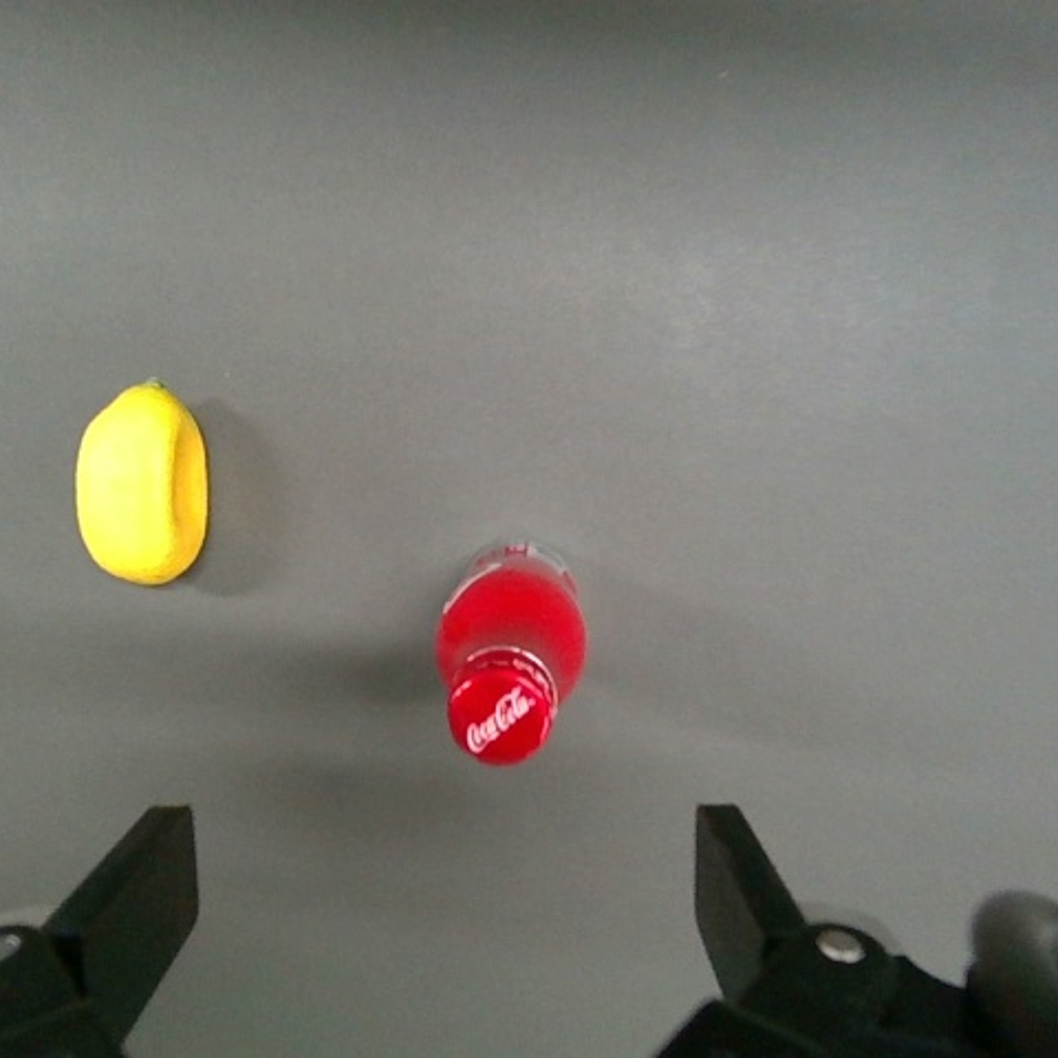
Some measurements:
The red cap lies at roughly 208 mm from the camera.
From the image, the width of the red cap is estimated at 25 mm.
From the viewpoint of this photo, the bottle is 227 mm away.
